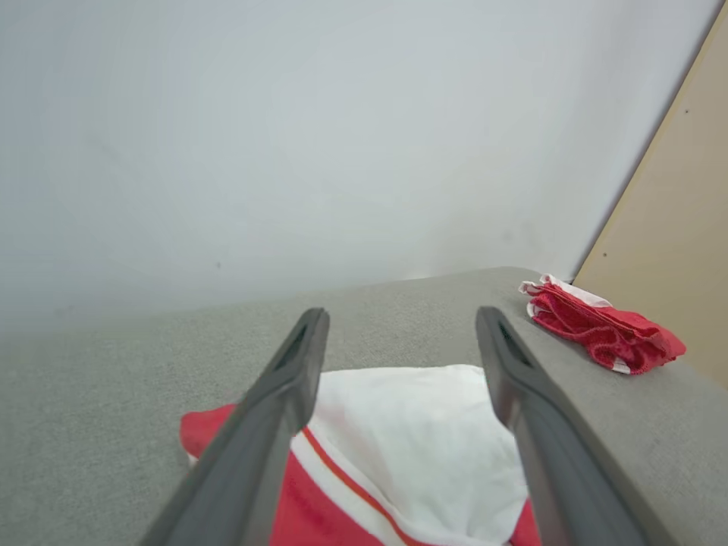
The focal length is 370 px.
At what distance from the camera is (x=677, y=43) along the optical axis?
0.788m

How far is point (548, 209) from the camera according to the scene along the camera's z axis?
902 mm

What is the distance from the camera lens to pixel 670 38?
0.773 metres

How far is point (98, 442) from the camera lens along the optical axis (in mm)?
239

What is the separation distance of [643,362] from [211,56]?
60.4cm

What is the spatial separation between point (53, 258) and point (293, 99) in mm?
363

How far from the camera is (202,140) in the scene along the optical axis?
1.605 feet

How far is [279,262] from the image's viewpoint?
63.4 centimetres

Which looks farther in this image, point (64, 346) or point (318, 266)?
point (318, 266)

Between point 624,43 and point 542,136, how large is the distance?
0.280 meters

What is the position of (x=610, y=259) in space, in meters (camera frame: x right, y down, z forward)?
(0.680, -0.036, 0.990)

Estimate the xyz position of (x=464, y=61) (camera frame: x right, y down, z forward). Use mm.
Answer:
(166, -354, 603)

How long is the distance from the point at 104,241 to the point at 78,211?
0.046 m

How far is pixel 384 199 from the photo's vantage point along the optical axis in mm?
665

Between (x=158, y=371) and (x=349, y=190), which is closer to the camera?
(x=158, y=371)

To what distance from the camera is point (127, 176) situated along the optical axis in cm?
47.1

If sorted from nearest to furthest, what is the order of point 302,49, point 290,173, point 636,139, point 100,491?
1. point 100,491
2. point 302,49
3. point 290,173
4. point 636,139

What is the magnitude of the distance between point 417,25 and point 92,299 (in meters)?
0.603

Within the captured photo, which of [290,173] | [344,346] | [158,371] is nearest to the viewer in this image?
[158,371]

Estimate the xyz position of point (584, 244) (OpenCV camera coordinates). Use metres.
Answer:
(0.658, -0.085, 1.078)

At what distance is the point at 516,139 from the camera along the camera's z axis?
738mm

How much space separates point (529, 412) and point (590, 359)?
42.5 cm

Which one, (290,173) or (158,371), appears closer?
(158,371)
